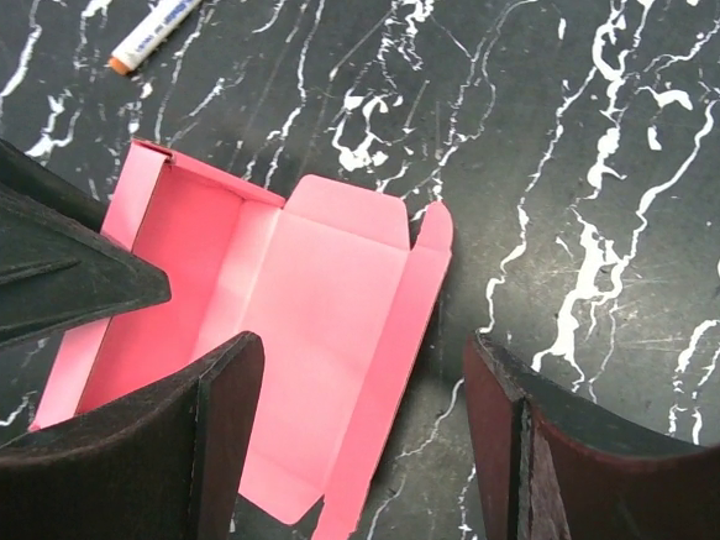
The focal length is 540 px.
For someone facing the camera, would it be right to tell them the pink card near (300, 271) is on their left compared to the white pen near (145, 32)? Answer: yes
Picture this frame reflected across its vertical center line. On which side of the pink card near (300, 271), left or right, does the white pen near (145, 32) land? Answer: right
